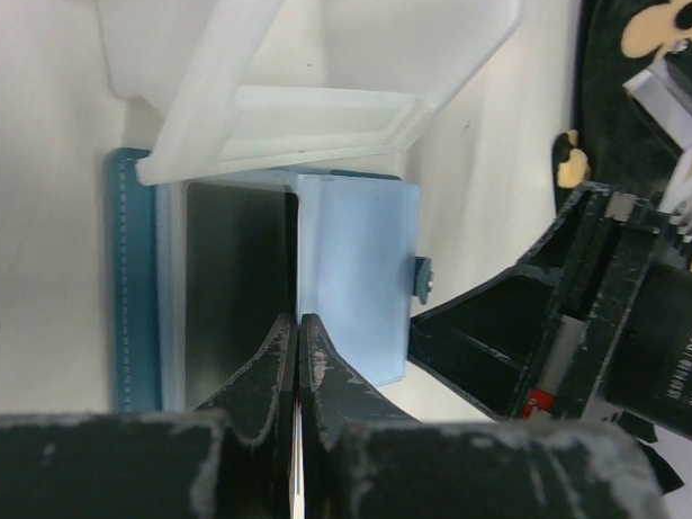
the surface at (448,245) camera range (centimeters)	32
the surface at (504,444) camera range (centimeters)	3
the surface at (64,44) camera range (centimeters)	12
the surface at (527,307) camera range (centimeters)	21
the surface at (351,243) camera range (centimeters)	21
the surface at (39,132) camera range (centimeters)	12
